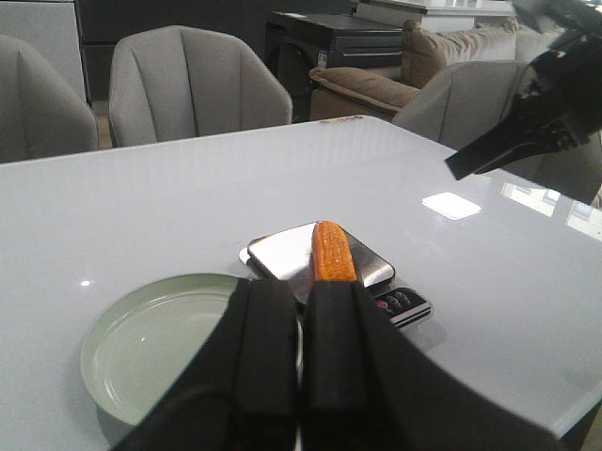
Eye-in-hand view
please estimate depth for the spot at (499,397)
43.8 centimeters

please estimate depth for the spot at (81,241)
60.7 centimeters

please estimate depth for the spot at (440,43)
207.7 centimeters

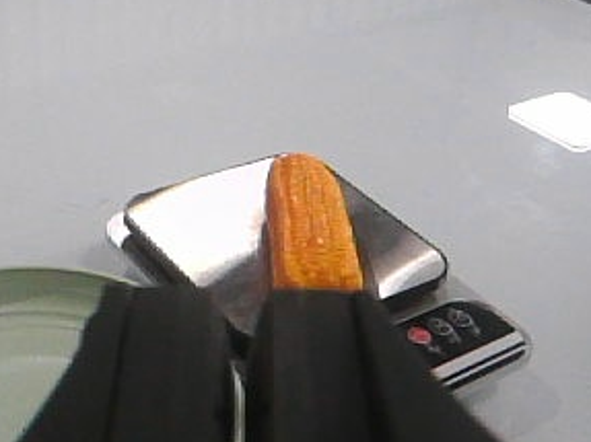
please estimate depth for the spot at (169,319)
10.5 centimeters

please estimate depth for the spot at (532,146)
75.0 centimeters

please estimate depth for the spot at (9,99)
72.5 centimeters

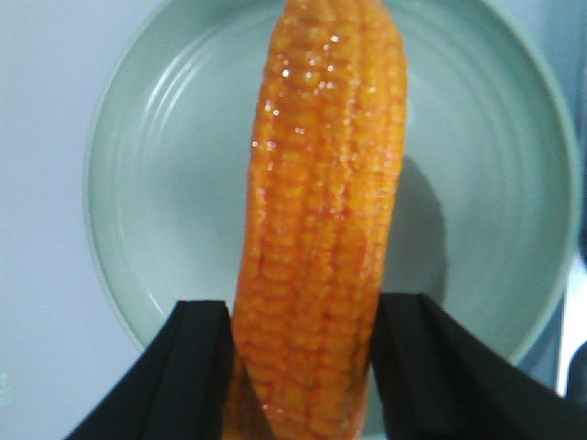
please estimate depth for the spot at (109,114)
20.7 centimeters

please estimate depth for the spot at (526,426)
7.3 centimeters

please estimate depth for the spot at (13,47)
25.7 centimeters

